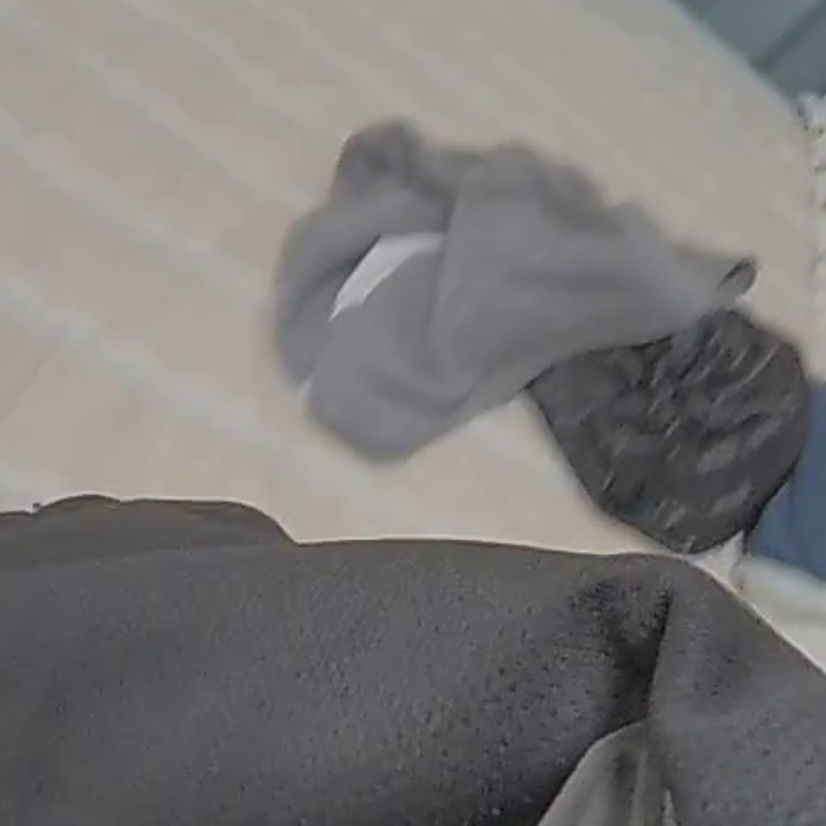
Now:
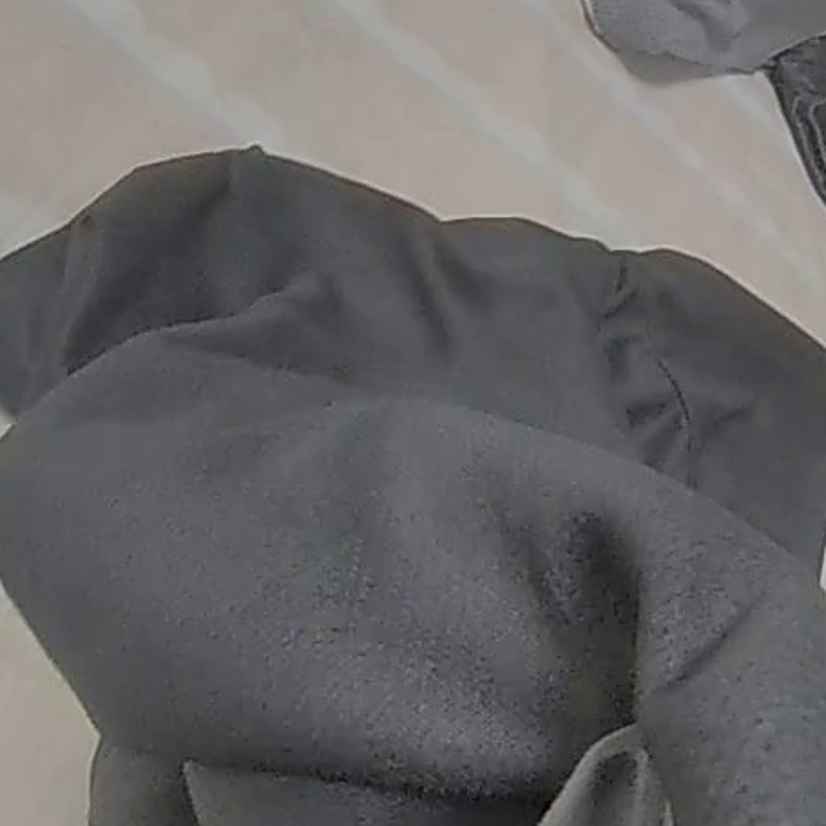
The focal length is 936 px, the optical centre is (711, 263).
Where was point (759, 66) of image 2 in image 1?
[511, 396]
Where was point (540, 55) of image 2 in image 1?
[258, 480]
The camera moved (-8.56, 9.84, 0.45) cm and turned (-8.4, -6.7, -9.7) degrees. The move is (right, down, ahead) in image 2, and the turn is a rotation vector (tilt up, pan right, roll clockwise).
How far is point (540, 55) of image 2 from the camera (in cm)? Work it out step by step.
In image 1: (258, 480)
Lens distortion: too large to triangulate
Estimated depth: about 40.6 cm
